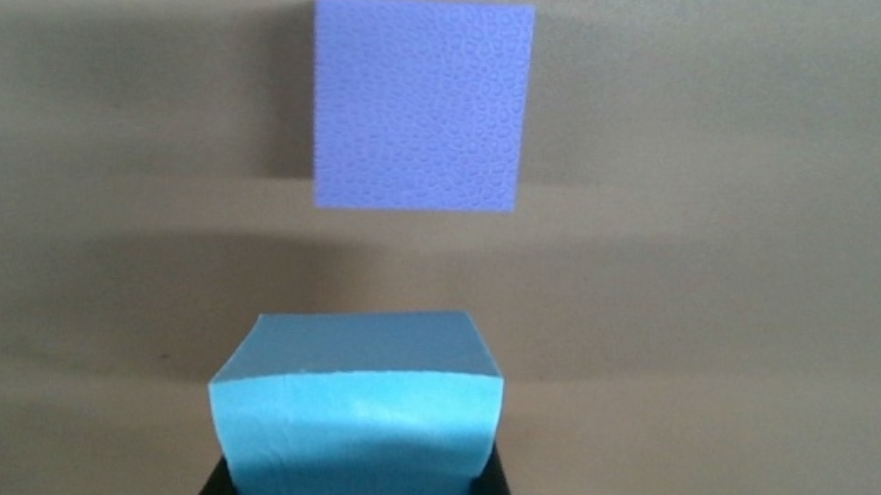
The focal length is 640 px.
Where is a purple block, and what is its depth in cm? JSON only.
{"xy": [423, 103], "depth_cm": 17.7}
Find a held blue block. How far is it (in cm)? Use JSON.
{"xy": [355, 470], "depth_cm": 13.2}
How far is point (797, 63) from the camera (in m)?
0.240
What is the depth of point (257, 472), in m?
0.130
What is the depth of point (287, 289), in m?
0.262
